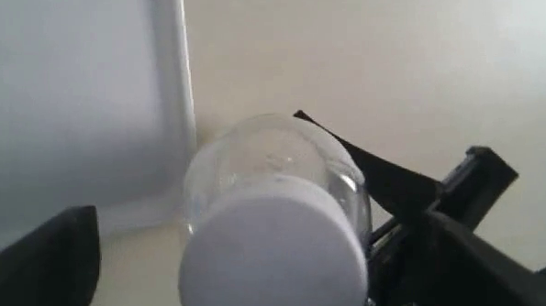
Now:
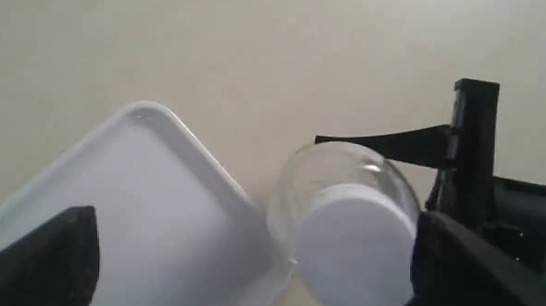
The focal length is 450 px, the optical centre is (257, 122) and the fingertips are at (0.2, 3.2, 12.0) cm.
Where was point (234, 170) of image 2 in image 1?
[197, 88]
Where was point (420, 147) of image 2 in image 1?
[402, 189]
